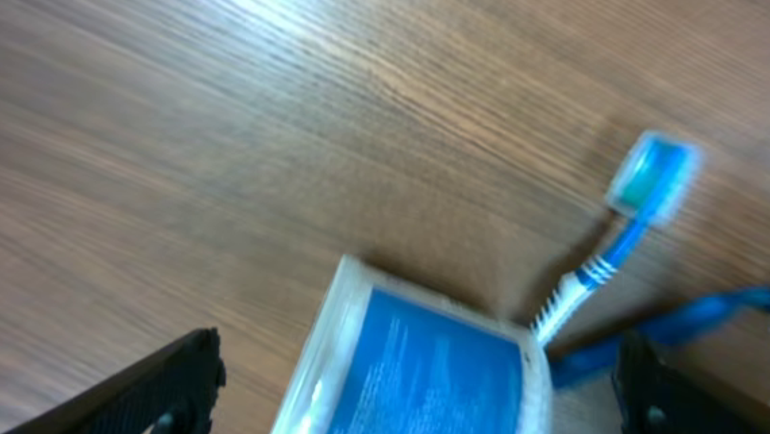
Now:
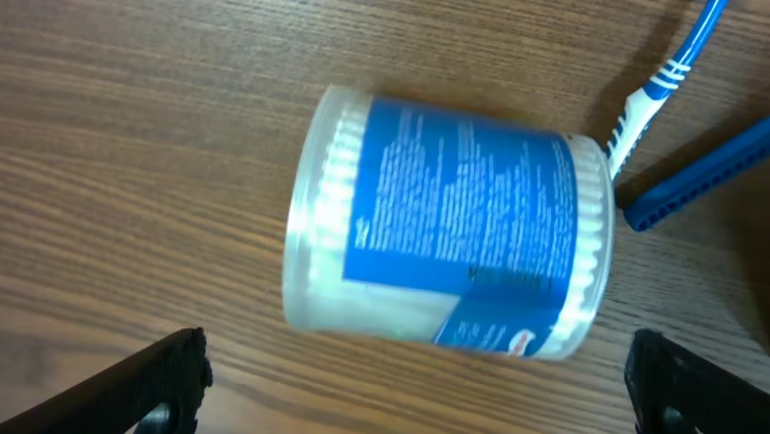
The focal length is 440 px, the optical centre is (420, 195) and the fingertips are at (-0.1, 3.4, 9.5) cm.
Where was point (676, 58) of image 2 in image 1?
[604, 257]
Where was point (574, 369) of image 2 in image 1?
out of view
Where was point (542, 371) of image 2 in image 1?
out of view
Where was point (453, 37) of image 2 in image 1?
[434, 199]
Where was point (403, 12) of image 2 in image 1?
[396, 170]
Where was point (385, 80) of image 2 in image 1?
[371, 220]
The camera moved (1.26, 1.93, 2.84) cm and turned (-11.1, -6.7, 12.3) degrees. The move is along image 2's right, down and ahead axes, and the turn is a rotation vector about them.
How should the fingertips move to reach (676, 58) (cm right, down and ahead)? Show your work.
Match in image 1: (604, 257)
Lens distortion: small
Corrected for the turn = (604, 257) rotated by (11.1, 6.7, -12.3) degrees = (668, 124)
Shift in y = 124 − 58 = 66 px
Pixels from centre = 124 − 195 = -71 px
Depth = (focal length × move down − pixels from centre × move ahead) ÷ shift = (440 × 1.93 − (-71) × 2.84) ÷ 66 = (849.2 − (-201.64)) ÷ 66 = 1050.84 ÷ 66 = 15.9 cm
Right of the camera = (x − centre x) × depth ÷ focal length = (676 − 420) × 15.9 ÷ 440 = 9.3 cm
Down from the camera = (y − centre y) × depth ÷ focal length = (58 − 195) × 15.9 ÷ 440 = -5.0 cm
Offset = (right, down, depth) − fingertips = (9.3, -5.0, 15.9) − (-0.1, 3.4, 9.5) = (9.4, -8.4, 6.4) cm
Would the fingertips close on that exact spot? no
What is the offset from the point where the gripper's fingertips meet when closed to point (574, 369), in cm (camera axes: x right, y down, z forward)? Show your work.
Match in image 1: out of view, so can't triangulate
Estimated depth ≈ 22.1 cm
Right of the camera = (x − centre x) × depth ÷ focal length = (574 − 420) × 22.1 ÷ 440 = 7.7 cm
Down from the camera = (y − centre y) × depth ÷ focal length = (369 − 195) × 22.1 ÷ 440 = 8.7 cm
Offset = (right, down, depth) − fingertips = (7.7, 8.7, 22.1) − (-0.1, 3.4, 9.5) = (7.8, 5.3, 12.6) cm
Would the fingertips close on that exact spot? no
